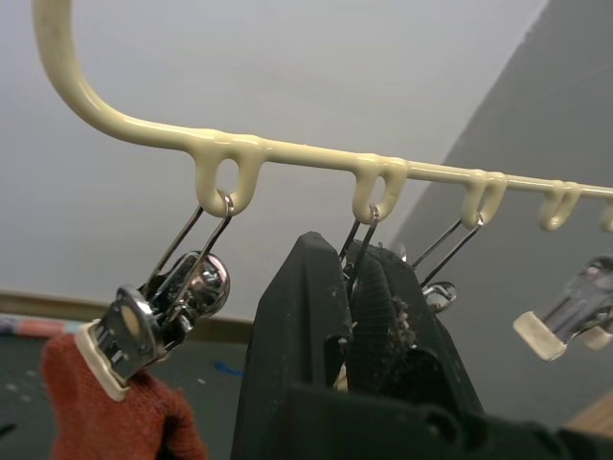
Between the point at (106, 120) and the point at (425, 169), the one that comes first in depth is the point at (106, 120).
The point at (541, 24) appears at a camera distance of 0.789 m.
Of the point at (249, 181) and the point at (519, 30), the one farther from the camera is the point at (519, 30).
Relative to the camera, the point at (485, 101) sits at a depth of 0.896 m.
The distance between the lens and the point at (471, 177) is 0.135 m.
